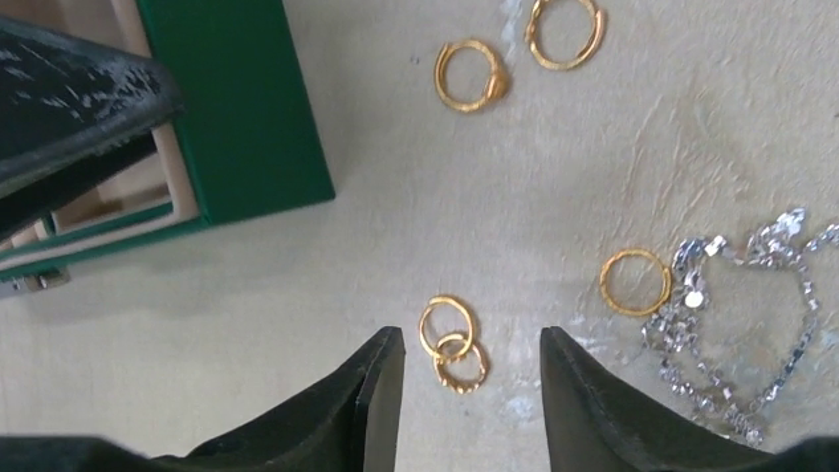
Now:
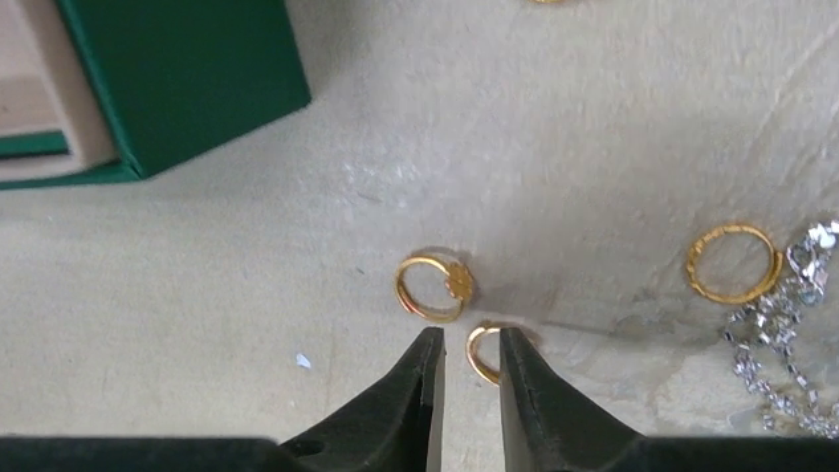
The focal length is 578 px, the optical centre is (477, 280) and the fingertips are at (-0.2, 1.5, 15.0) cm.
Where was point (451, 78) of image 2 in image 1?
[421, 170]
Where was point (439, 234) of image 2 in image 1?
[424, 283]
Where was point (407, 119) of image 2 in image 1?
[396, 202]
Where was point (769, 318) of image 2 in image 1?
[672, 325]
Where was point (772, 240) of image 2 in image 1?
[659, 259]
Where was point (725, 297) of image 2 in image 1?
[637, 311]
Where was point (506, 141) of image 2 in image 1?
[461, 208]
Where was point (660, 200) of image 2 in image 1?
[572, 239]
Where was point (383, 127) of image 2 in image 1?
[381, 210]
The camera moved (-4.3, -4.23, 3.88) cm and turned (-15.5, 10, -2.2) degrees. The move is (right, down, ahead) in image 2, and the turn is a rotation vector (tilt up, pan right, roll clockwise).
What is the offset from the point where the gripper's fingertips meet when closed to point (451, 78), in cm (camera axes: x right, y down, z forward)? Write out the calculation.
In image 1: (421, 170)
Lens distortion: small
Without the rotation = (421, 170) rotated by (15.5, -10, 2.2) degrees = (313, -18)
Disparity in x = 313 − 451 = -138 px
Pixels from centre = 313 − 477 = -164 px
Depth = (focal length × move right − pixels from centre × move ahead) / disparity = (578 × (-4.3) − (-164) × 3.88) / (-138) = (-2485.4 − (-636.32)) / (-138) = -1849.08 / (-138) = 13.4 cm
Right of the camera = (x − centre x) × depth / focal length = (451 − 477) × 13.4 / 578 = -0.6 cm
Down from the camera = (y − centre y) × depth / focal length = (78 − 280) × 13.4 / 578 = -4.7 cm
From the fingertips = (right, down, depth) − fingertips = (-0.6, -4.7, 13.4) − (-0.2, 1.5, 15.0) = (-0.4, -6.2, -1.6) cm
Between the fingers? no
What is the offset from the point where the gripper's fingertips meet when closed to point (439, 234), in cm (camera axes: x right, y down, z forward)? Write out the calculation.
In image 1: (424, 283)
Lens distortion: small
Without the rotation = (424, 283) rotated by (15.5, -10, 2.2) degrees = (318, 116)
Disparity in x = 318 − 439 = -121 px
Pixels from centre = 318 − 477 = -159 px
Depth = (focal length × move right − pixels from centre × move ahead) / disparity = (578 × (-4.3) − (-159) × 3.88) / (-121) = (-2485.4 − (-616.92)) / (-121) = -1868.48 / (-121) = 15.4 cm
Right of the camera = (x − centre x) × depth / focal length = (439 − 477) × 15.4 / 578 = -1.0 cm
Down from the camera = (y − centre y) × depth / focal length = (234 − 280) × 15.4 / 578 = -1.2 cm
From the fingertips = (right, down, depth) − fingertips = (-1.0, -1.2, 15.4) − (-0.2, 1.5, 15.0) = (-0.8, -2.7, 0.4) cm
Between the fingers? no
